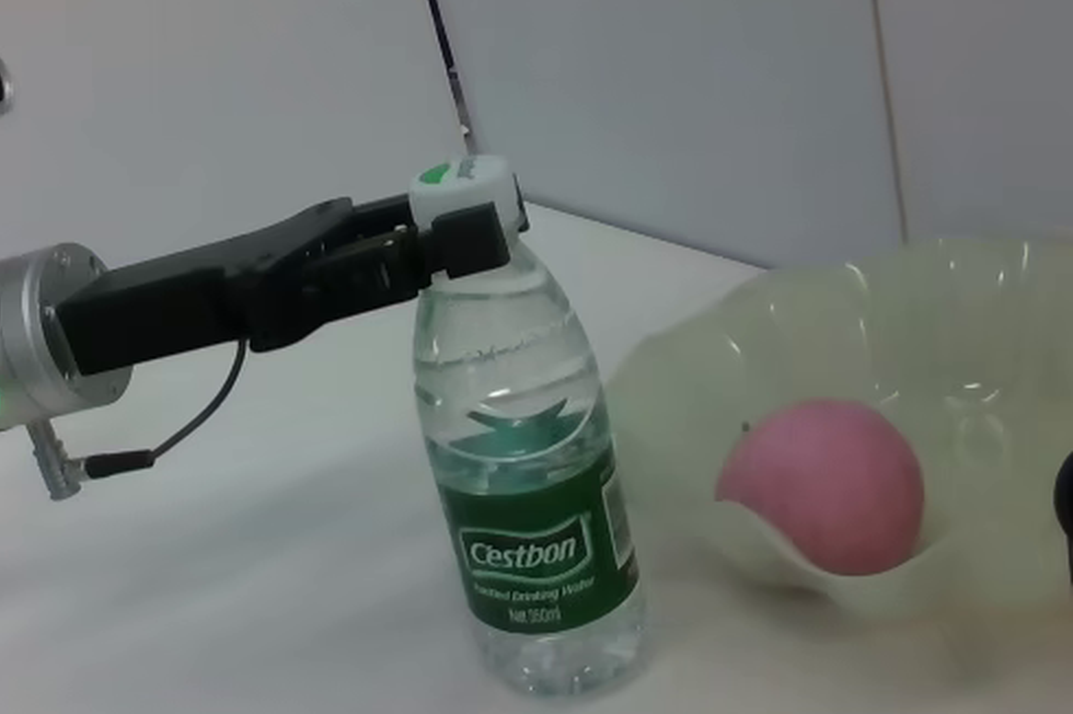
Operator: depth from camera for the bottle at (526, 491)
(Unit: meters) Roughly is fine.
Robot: 0.40 m
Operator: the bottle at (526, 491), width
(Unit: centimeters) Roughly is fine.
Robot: 6 cm
